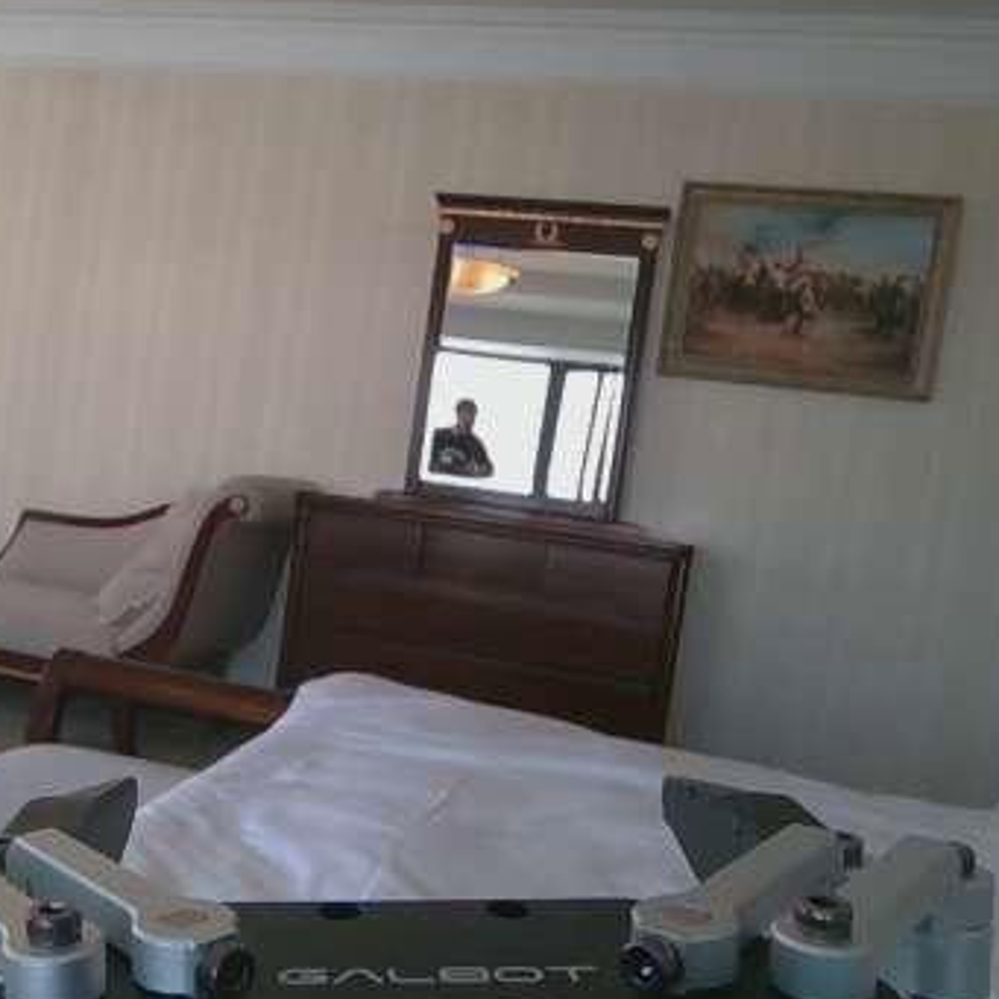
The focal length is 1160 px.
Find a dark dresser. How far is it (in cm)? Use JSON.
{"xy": [499, 607], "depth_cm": 330.1}
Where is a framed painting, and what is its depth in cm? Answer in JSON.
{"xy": [812, 288], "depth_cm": 347.6}
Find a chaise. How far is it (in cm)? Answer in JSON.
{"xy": [168, 581], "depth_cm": 334.7}
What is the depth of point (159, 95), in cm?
404.7
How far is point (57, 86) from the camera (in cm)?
415.2
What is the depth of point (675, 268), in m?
3.582
